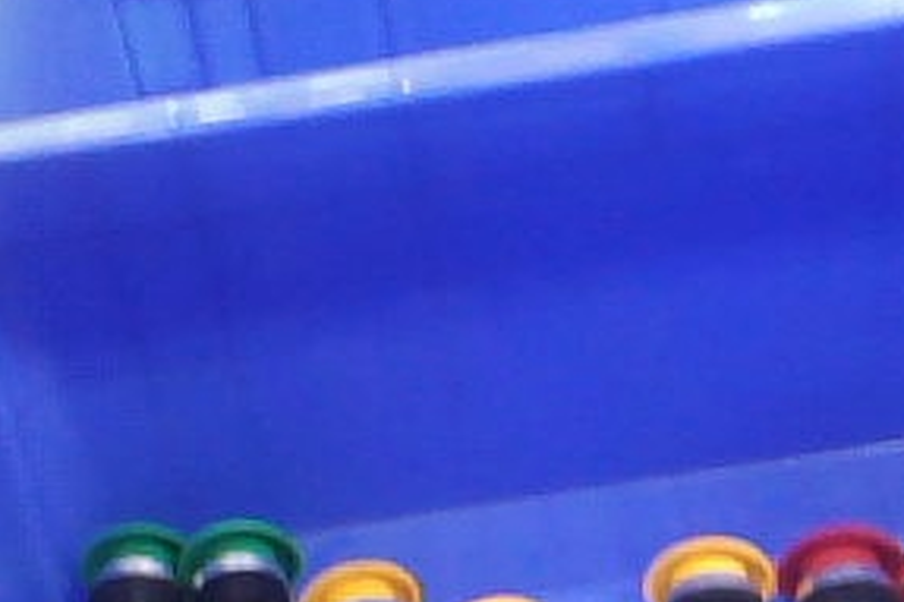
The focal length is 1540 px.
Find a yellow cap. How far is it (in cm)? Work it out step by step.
Pixel: (703, 553)
Opposite edges: (648, 579), (770, 561)
Size in the image = √((770 - 648)² + (579 - 561)²) = 123 px
Real size ≈ 3.6 cm
Depth = focal length × real size / size in the image = 1540 × 3.6 / 123 = 45.1 cm
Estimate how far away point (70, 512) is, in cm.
48.0
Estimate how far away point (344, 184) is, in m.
0.45
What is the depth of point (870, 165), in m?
0.46
